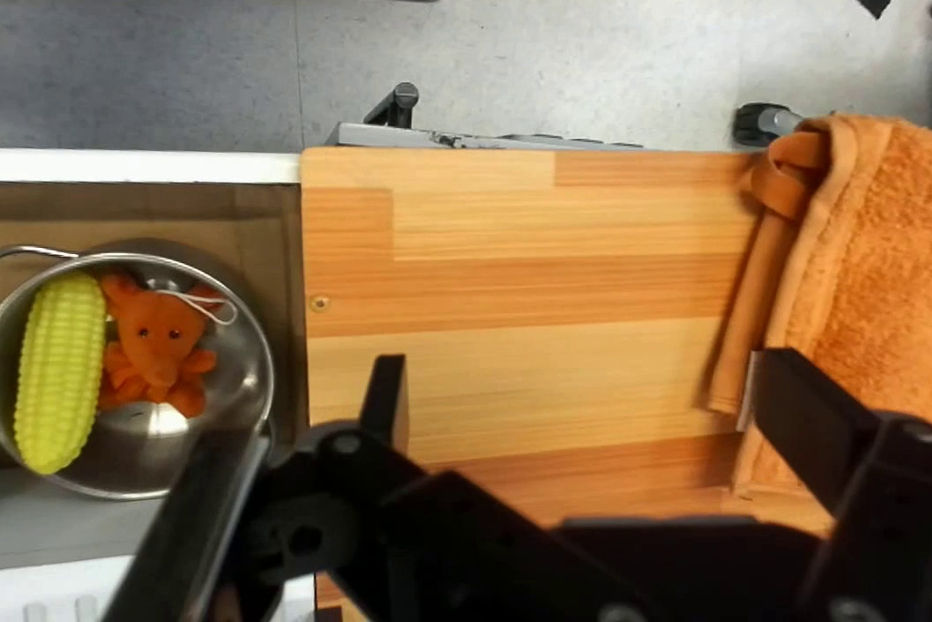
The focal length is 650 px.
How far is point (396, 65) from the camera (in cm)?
86.9
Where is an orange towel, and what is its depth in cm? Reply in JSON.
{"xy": [892, 285], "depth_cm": 30.5}
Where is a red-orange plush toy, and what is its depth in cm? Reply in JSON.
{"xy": [156, 364], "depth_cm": 29.9}
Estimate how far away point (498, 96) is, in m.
0.913
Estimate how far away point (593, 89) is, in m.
0.948
